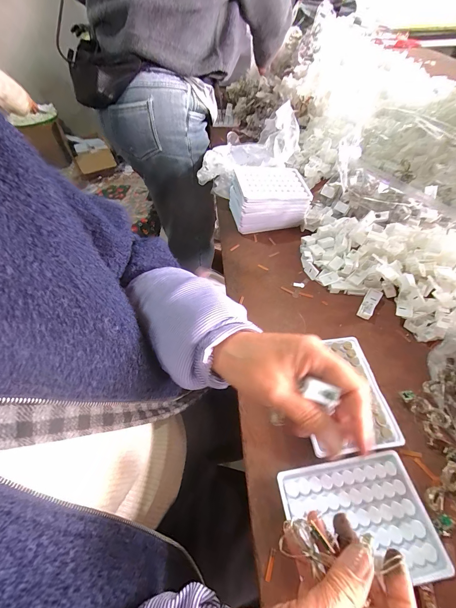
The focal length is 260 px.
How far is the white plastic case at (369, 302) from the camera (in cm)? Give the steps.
Endpoints: (377, 289), (361, 318)
Real size ≈ 5.2 cm
Apparent size = √((377 − 361)² + (318 − 289)²) = 33 px
Depth = focal length × real size ÷ apparent size = 260 × 5.2 ÷ 33 = 41.0 cm
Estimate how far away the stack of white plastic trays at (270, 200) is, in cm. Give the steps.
Endpoints: (229, 198), (312, 198)
Real size ≈ 16.1 cm
Apparent size = 312 − 229 = 83 px
Depth = focal length × real size ÷ apparent size = 260 × 16.1 ÷ 83 = 50.4 cm
